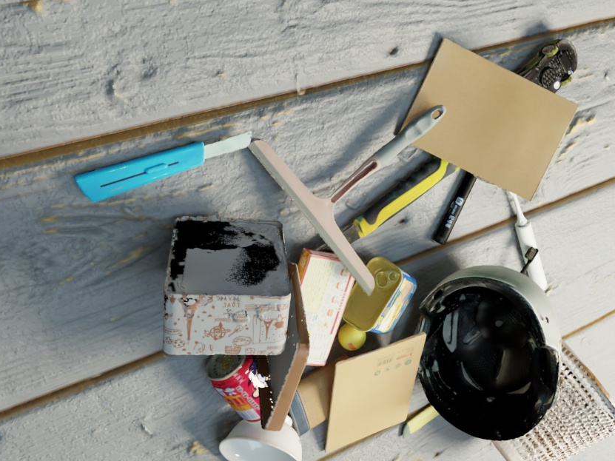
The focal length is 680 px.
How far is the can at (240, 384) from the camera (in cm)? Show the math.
Opposite edges: (207, 360), (261, 417)
True size ≈ 10.2 cm
Size in the image = √((261 - 207)² + (417 - 360)²) = 79 px
Depth = focal length × true size / size in the image = 680 × 10.2 / 79 = 87.8 cm
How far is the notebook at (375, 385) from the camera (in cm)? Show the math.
Opposite edges: (425, 334), (325, 451)
True size ≈ 22.9 cm
Size in the image = √((425 - 325)² + (451 - 334)²) = 154 px
Depth = focal length × true size / size in the image = 680 × 22.9 / 154 = 101.1 cm
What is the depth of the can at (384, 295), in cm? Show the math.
Opposite edges: (396, 265), (359, 330)
True size ≈ 10.6 cm
Size in the image = √((396 - 359)² + (330 - 265)²) = 75 px
Depth = focal length × true size / size in the image = 680 × 10.6 / 75 = 96.1 cm
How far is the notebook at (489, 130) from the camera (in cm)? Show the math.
Opposite edges: (419, 86), (555, 154)
True size ≈ 20.9 cm
Size in the image = √((555 - 419)² + (154 - 86)²) = 152 px
Depth = focal length × true size / size in the image = 680 × 20.9 / 152 = 93.5 cm
